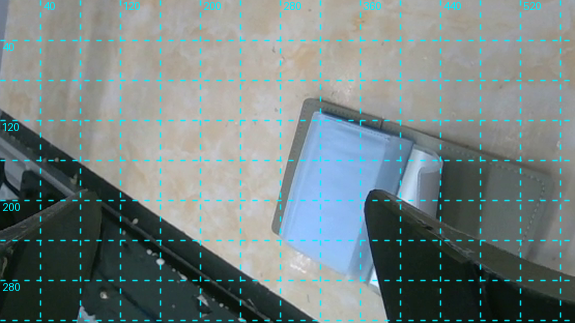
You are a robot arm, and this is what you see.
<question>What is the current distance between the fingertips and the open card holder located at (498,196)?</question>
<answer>around 0.169 meters</answer>
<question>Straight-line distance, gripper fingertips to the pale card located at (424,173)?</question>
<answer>around 0.150 meters</answer>
